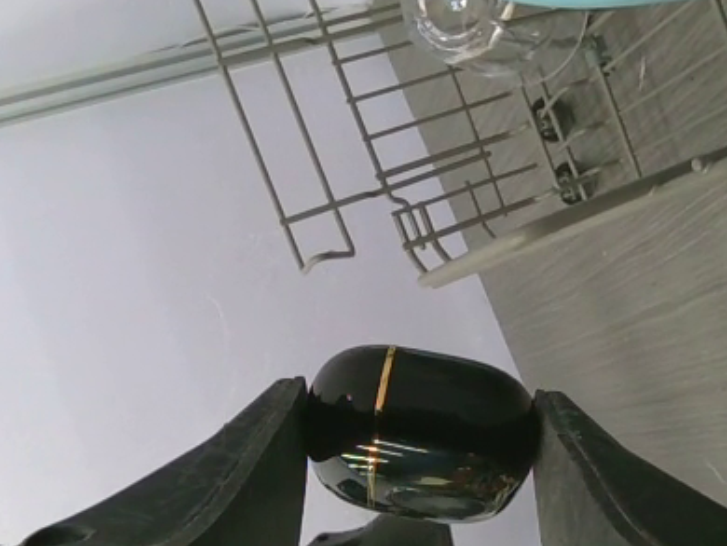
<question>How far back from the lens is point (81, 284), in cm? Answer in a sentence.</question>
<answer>Point (81, 284) has a depth from the camera of 86.4cm.</answer>
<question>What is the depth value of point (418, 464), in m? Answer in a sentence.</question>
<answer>The depth of point (418, 464) is 0.127m.</answer>
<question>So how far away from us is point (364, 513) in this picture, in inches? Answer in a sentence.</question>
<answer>The camera sees point (364, 513) at a depth of 33.1in.</answer>
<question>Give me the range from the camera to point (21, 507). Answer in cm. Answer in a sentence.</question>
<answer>In camera coordinates, point (21, 507) has a depth of 79.5cm.</answer>
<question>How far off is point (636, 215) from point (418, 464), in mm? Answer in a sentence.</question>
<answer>The straight-line distance between point (418, 464) and point (636, 215) is 430mm.</answer>
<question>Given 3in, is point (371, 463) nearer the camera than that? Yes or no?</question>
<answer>no</answer>
